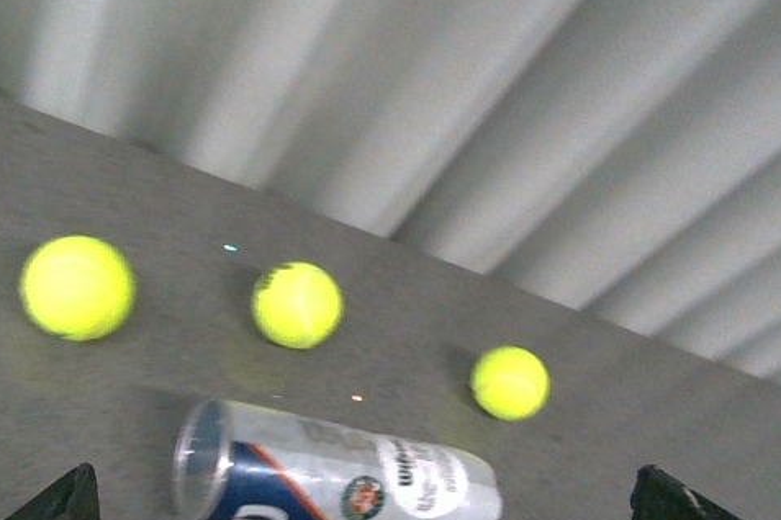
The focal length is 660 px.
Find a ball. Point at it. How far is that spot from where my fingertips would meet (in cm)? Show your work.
Where the fingertips would meet: pixel (356, 494), depth ~ 10.2 cm
Ball: pixel (76, 282), depth ~ 39.4 cm
Ahead = object depth - fingertip depth = 39.4 - 10.2 = 29.2 cm
Right of the fingertips ~ -14.3 cm
Down from the fingertips ~ -6.7 cm
Distance = sqrt(ahead**2 + right**2 + down**2) = sqrt(29.2**2 + (-14.3)**2 + (-6.7)**2) = 33.2 cm
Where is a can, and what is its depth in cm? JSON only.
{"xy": [257, 470], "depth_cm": 35.0}
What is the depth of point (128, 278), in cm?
42.2
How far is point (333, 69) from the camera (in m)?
0.57
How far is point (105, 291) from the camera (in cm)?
40.3
